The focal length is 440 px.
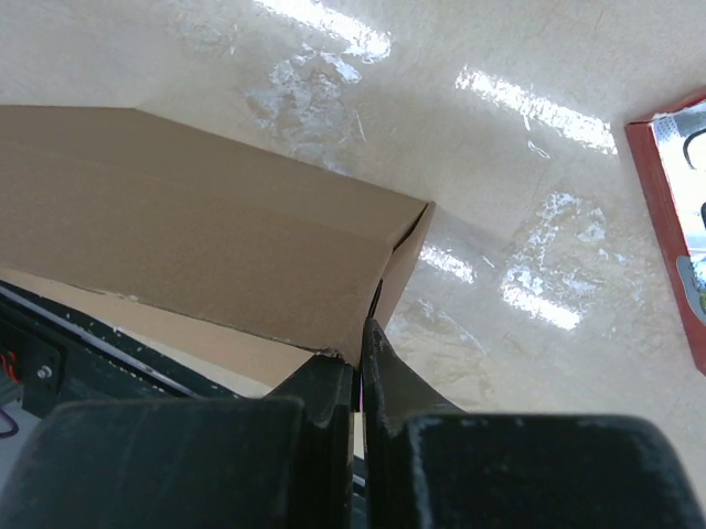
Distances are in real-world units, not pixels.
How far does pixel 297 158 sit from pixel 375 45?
9.8 cm

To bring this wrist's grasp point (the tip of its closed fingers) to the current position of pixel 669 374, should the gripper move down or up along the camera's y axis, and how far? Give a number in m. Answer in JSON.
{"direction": "down", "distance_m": 0.058}

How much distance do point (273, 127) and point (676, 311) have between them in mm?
321

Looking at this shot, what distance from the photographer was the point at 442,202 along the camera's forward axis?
12.48 inches

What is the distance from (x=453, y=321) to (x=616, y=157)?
0.160 meters

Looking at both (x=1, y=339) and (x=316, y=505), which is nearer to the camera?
(x=316, y=505)

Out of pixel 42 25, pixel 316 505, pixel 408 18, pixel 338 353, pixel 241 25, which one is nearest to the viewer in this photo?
pixel 316 505

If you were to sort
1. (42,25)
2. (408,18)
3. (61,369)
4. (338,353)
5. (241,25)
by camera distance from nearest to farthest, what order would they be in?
1. (338,353)
2. (408,18)
3. (241,25)
4. (42,25)
5. (61,369)

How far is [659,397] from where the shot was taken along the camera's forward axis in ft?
1.053

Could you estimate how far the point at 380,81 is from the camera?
0.987 ft

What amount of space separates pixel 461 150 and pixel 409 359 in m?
0.173

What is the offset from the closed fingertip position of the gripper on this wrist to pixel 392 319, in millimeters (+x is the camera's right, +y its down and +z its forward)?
(26, 21, 208)

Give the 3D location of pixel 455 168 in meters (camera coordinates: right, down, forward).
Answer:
(0.066, -0.073, 0.307)

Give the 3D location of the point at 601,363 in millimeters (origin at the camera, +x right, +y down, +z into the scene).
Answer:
(181, 69, 324)

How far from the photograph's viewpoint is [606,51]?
0.861ft

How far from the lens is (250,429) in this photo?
0.032 metres

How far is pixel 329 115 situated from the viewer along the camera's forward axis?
1.042ft

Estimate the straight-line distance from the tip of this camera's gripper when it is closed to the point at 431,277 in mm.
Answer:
196

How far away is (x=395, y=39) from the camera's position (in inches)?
11.43

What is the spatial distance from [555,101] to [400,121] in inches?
3.99

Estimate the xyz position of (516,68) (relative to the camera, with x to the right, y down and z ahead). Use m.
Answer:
(0.100, -0.131, 0.278)

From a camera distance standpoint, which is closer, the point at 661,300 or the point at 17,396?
the point at 661,300

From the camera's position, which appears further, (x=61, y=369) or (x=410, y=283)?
(x=61, y=369)

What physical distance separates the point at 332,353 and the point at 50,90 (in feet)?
1.354

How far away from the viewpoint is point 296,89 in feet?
1.042

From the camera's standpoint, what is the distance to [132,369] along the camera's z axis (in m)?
0.452

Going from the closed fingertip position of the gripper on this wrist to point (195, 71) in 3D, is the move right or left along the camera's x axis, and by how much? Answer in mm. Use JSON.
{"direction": "left", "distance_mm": 127}
